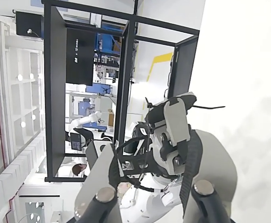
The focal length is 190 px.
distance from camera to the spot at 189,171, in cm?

approx. 9.2 cm

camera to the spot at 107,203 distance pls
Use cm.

approx. 8.1 cm

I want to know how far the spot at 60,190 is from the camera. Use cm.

approx. 480.3 cm

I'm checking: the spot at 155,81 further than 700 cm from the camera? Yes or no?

no

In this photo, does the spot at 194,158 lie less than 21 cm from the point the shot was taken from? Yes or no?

yes

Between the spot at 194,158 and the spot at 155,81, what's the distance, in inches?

approx. 119.1 in

